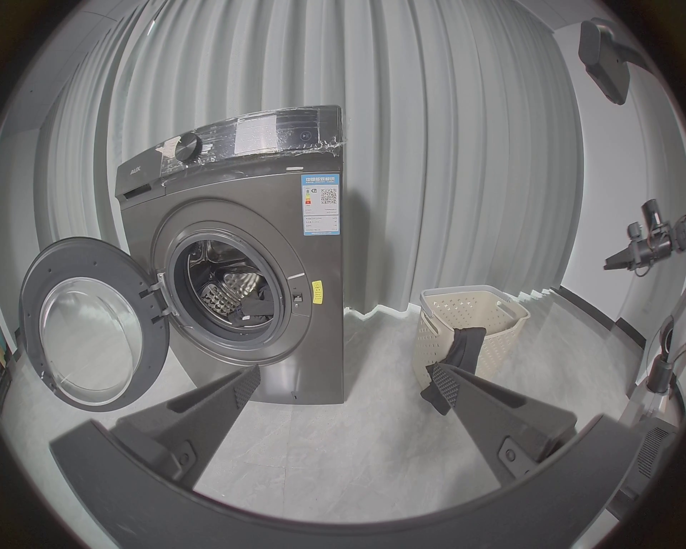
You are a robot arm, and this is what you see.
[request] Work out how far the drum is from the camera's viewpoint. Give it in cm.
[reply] 70.6 centimeters or so.
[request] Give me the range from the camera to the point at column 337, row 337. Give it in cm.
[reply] The depth is 43.8 centimeters.
